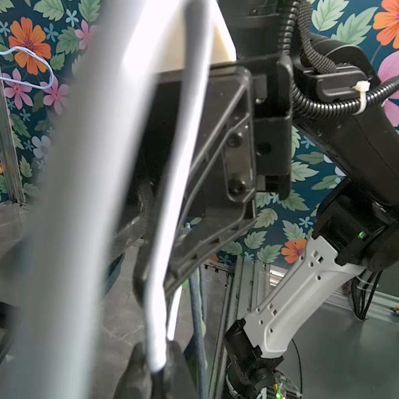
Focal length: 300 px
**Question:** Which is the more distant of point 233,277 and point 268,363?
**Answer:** point 233,277

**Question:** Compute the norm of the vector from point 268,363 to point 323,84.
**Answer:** 0.430 m

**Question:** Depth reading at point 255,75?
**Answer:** 0.129 m

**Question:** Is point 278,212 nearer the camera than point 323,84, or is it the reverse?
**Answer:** point 323,84

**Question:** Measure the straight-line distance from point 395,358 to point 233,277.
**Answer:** 0.372 m

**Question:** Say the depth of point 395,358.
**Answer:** 0.719 m

